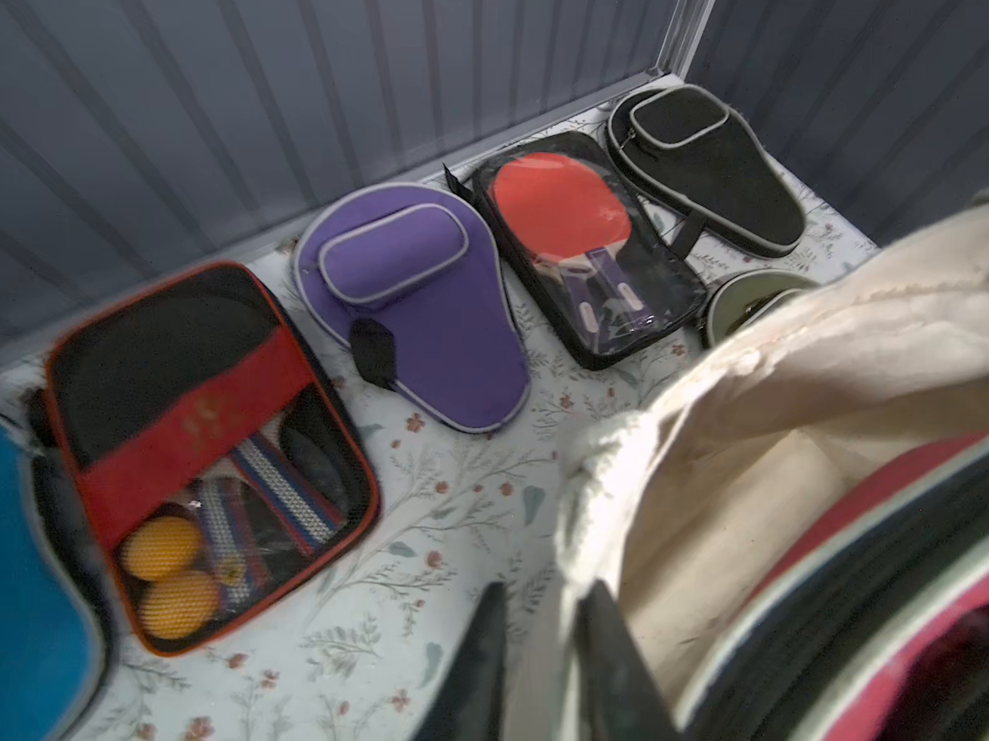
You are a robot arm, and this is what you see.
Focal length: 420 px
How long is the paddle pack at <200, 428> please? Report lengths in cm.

I'd put the paddle pack at <200, 428> at 26.7 centimetres.

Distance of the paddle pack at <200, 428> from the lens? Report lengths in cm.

The paddle pack at <200, 428> sits about 32.3 centimetres away.

